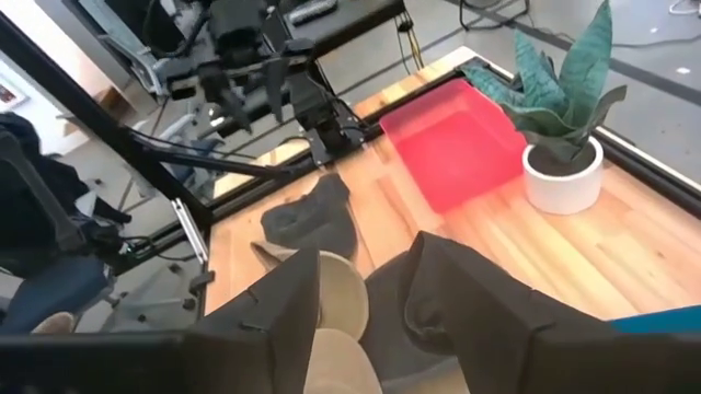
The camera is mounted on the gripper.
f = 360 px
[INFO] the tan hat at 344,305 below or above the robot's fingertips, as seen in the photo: below
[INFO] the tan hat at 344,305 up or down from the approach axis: down
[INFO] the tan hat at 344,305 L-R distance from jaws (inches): left by 0.6
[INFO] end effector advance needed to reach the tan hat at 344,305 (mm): 334
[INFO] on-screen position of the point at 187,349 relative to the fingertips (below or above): below
